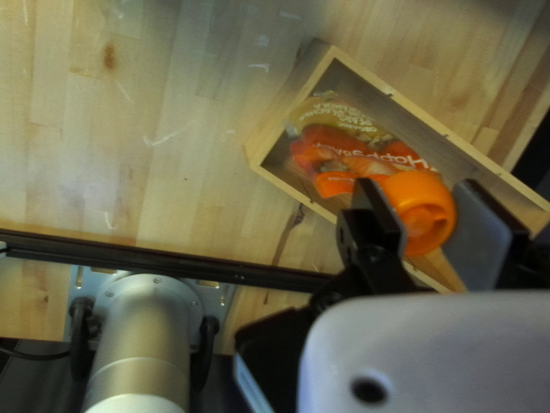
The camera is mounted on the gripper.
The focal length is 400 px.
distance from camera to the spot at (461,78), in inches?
Its depth is about 16.7 inches.
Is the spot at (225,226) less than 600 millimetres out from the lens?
Yes.
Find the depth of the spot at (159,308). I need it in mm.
The depth is 461 millimetres.
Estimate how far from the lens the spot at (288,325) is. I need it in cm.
Looks like 10.9 centimetres.
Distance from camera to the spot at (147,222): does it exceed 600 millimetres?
No.
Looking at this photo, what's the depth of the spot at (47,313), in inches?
I'd say 18.4 inches.
